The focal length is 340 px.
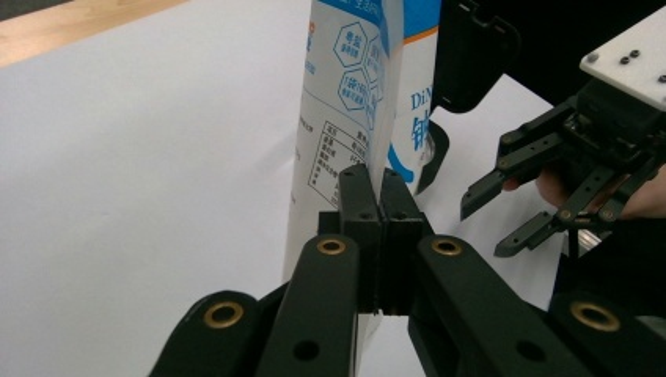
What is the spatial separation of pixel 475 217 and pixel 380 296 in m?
0.296

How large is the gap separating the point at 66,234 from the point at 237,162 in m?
0.132

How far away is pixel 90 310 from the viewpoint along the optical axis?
0.211 metres

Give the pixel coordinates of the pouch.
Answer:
[346, 95]

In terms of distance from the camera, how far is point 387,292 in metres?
0.086

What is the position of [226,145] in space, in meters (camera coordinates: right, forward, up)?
(-0.096, 0.307, 0.039)

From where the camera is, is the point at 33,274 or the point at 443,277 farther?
the point at 33,274

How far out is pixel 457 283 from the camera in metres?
0.063

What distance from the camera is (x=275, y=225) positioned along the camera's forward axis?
0.279 m

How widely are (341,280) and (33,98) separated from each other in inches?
13.22

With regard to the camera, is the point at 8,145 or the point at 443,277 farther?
the point at 8,145

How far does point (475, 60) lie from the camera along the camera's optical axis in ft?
0.838

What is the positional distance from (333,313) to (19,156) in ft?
0.991

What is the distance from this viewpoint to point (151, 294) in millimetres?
226

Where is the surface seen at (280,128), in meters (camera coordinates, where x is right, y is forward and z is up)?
(-0.052, 0.336, 0.060)

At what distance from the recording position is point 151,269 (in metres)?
0.234

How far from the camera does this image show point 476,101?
268 mm

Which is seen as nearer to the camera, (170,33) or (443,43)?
(443,43)
